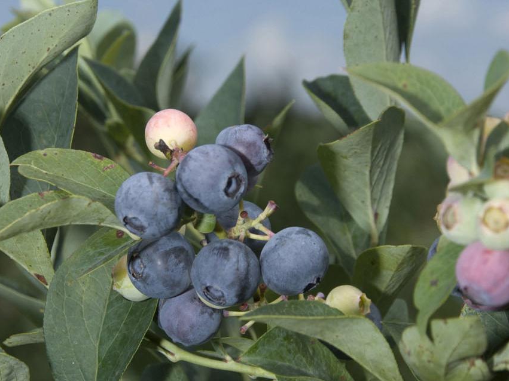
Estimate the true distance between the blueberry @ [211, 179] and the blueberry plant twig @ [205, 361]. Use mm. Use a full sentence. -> The real-world distance between the blueberry @ [211, 179] and the blueberry plant twig @ [205, 361] is approximately 54 mm.
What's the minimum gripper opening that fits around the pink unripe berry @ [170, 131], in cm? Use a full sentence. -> The estimated width of the pink unripe berry @ [170, 131] is 1.2 cm.
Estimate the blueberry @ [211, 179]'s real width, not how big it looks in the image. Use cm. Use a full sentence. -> The span of the blueberry @ [211, 179] from edge to edge is 1.5 cm.
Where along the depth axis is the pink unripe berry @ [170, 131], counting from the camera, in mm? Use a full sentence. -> Relative to the camera, the pink unripe berry @ [170, 131] sits at a depth of 233 mm.
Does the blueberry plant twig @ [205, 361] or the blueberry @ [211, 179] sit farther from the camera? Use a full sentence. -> Of the blueberry plant twig @ [205, 361] and the blueberry @ [211, 179], the one sitting further away is the blueberry plant twig.
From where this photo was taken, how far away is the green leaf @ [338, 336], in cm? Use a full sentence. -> From where the picture was taken, the green leaf @ [338, 336] is about 20.1 cm away.
